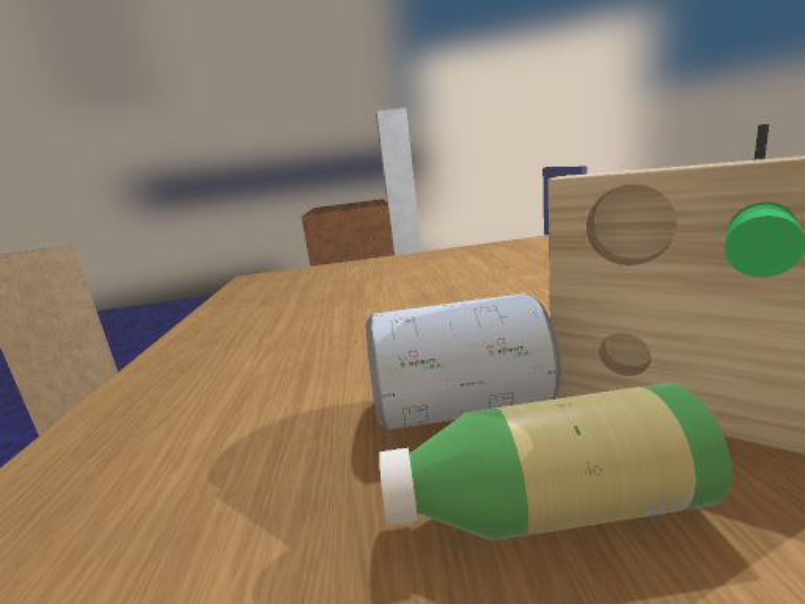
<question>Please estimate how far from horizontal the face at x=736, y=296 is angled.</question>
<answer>90 degrees</answer>
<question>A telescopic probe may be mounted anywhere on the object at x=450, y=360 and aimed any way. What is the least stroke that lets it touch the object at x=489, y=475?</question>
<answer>31 millimeters</answer>
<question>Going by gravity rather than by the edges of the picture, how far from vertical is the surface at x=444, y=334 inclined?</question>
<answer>51 degrees</answer>
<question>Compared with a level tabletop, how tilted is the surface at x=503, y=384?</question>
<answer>87 degrees</answer>
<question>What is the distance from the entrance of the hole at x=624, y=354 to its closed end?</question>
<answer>14 millimeters</answer>
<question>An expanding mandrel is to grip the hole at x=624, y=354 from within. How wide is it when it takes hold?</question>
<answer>28 millimeters</answer>
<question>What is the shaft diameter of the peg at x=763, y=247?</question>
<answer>25 millimeters</answer>
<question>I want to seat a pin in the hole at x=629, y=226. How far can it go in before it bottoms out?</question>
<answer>16 millimeters</answer>
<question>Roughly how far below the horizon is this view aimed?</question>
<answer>17 degrees</answer>
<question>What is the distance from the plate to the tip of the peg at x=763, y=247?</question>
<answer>38 millimeters</answer>
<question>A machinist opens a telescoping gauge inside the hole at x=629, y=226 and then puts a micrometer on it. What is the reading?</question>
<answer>44 millimeters</answer>
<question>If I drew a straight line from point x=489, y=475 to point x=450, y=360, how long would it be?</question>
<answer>84 millimeters</answer>
